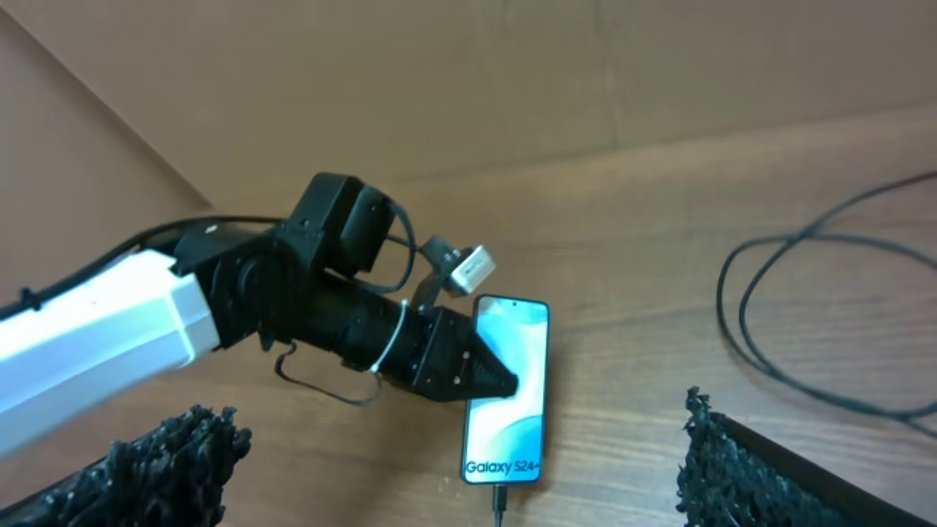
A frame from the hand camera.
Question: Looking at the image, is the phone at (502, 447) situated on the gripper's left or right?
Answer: To bring the tool in line with the phone at (502, 447), nudge it right.

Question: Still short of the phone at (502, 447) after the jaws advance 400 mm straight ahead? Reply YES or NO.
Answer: NO

